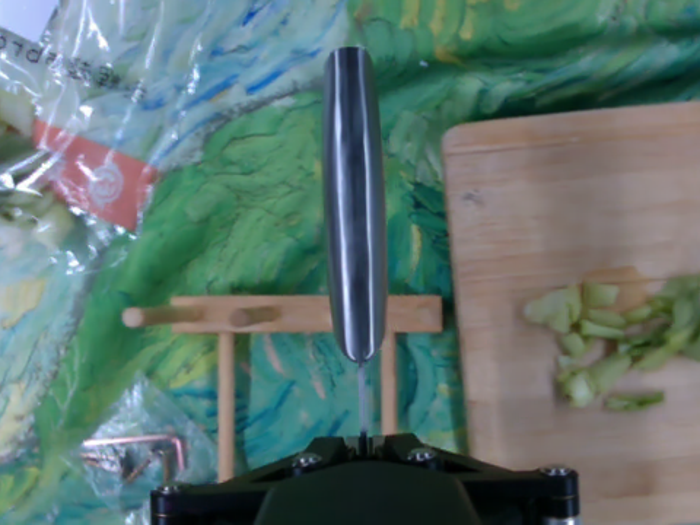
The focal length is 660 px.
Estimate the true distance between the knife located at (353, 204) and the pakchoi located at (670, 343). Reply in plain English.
Straight-line distance, the knife located at (353, 204) to the pakchoi located at (670, 343): 26.7 centimeters.

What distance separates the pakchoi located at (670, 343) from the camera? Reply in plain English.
From the lens, the pakchoi located at (670, 343) is about 36.0 centimeters away.

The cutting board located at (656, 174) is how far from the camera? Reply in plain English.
The range from the camera to the cutting board located at (656, 174) is 37.4 centimeters.

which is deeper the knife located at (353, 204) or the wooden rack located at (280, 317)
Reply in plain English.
As for the knife located at (353, 204) and the wooden rack located at (280, 317), the farther away is the wooden rack.

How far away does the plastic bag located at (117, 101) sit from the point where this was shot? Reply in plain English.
In this image, the depth of the plastic bag located at (117, 101) is roughly 40.0 centimeters.

